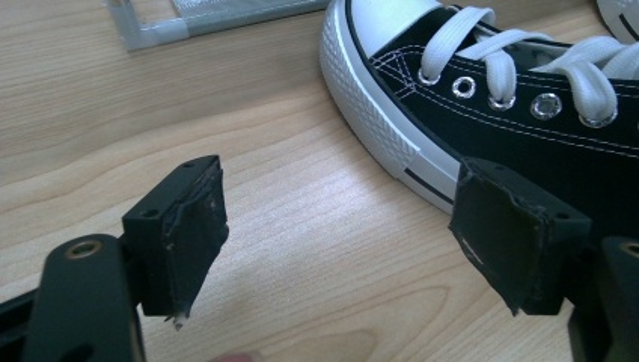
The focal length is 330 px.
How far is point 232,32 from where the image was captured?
20.1 cm

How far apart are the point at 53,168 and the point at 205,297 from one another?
0.093 metres

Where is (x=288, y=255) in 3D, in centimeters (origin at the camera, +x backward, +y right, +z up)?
(-14.3, -1.4, -3.2)

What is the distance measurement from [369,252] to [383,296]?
19 mm

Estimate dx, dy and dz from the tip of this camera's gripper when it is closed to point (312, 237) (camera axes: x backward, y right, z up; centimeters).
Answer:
(-4.0, -0.8, -3.0)

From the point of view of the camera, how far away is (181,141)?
0.162m

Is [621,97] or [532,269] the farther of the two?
[621,97]

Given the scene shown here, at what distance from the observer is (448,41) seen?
14.1 centimetres

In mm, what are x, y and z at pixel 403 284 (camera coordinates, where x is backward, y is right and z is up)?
(-144, 37, -45)

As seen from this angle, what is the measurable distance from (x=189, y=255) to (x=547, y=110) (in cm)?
14.3

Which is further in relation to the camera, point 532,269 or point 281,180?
point 281,180

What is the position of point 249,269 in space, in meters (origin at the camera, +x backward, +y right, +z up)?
(-0.138, -0.030, -0.037)

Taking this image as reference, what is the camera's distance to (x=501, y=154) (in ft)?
0.448

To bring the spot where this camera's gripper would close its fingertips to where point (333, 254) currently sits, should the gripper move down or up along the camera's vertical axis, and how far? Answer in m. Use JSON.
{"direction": "down", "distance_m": 0.037}

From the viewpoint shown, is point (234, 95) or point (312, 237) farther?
point (234, 95)

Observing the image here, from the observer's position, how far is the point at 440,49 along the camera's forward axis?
14.0 centimetres

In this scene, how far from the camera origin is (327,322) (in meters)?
0.133

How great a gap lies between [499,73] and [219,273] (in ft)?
0.469

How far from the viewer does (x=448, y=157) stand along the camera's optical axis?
5.55 inches

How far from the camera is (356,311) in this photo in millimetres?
136

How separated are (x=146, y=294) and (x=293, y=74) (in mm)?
149

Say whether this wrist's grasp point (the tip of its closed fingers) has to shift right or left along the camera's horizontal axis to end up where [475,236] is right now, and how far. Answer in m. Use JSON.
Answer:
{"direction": "right", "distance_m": 0.039}

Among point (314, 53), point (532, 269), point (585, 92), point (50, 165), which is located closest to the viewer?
point (532, 269)

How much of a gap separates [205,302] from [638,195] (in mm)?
175

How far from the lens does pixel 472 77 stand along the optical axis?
0.460 feet

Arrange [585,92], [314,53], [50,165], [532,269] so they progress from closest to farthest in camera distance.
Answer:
1. [532,269]
2. [585,92]
3. [50,165]
4. [314,53]

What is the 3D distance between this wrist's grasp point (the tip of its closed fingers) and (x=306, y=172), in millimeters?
56
